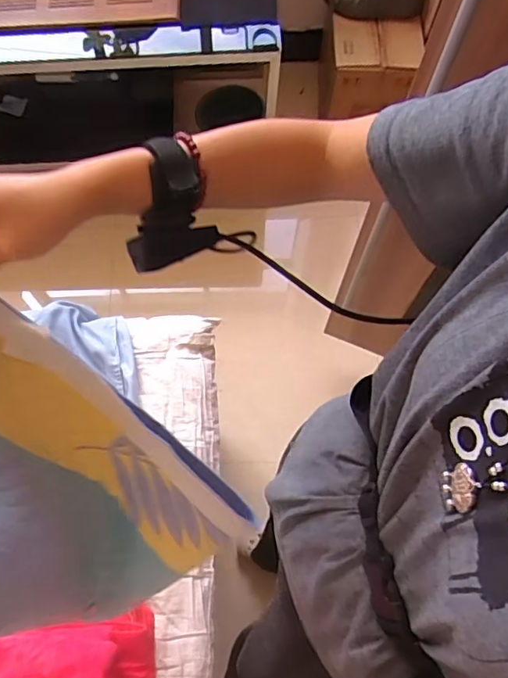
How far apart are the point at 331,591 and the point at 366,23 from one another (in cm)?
157.2

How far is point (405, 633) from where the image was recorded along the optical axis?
356 mm

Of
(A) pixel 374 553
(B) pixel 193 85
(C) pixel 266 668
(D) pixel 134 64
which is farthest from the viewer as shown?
(B) pixel 193 85

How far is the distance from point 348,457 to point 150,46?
212.2 centimetres

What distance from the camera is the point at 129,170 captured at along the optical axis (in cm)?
35.7

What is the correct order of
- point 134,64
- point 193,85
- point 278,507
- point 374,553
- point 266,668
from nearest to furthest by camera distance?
point 374,553 < point 278,507 < point 266,668 < point 134,64 < point 193,85

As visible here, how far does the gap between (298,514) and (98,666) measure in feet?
1.25

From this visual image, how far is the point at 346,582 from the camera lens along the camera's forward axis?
40.2 centimetres

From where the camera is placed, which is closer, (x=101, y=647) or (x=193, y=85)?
(x=101, y=647)

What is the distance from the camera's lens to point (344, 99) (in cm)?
157.5

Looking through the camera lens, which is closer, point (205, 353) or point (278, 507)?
point (278, 507)

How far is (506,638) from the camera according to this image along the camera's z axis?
8.36 inches

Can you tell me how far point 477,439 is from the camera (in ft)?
0.84

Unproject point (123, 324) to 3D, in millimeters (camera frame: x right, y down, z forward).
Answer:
(-264, -28, 1009)

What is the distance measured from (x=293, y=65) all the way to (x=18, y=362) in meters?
1.81

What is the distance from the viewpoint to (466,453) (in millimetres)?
262

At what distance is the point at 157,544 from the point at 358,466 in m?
0.21

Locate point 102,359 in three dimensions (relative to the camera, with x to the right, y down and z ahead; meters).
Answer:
(-0.286, 0.040, 0.940)

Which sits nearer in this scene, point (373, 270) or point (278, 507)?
point (278, 507)

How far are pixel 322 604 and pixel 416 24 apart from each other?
1598 millimetres

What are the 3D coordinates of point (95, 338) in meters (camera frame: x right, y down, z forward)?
(-0.309, 0.000, 0.971)

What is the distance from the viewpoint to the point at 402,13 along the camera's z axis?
152.6 centimetres

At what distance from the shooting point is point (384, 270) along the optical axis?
1059 mm
